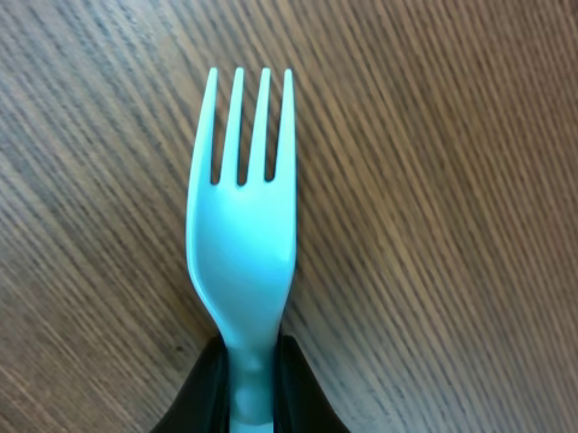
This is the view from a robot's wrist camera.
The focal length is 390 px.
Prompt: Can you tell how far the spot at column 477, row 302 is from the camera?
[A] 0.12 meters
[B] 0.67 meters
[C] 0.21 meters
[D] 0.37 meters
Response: [A] 0.12 meters

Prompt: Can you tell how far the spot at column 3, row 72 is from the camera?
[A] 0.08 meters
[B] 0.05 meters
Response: [A] 0.08 meters

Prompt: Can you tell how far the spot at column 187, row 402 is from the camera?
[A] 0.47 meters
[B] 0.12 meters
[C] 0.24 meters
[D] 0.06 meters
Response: [D] 0.06 meters

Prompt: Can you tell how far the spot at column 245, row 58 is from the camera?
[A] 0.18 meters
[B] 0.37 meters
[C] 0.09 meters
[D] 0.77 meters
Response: [C] 0.09 meters

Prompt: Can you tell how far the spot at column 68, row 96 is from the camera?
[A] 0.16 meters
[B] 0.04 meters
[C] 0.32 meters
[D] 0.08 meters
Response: [D] 0.08 meters

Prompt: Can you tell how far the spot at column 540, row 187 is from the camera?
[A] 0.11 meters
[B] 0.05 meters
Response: [A] 0.11 meters

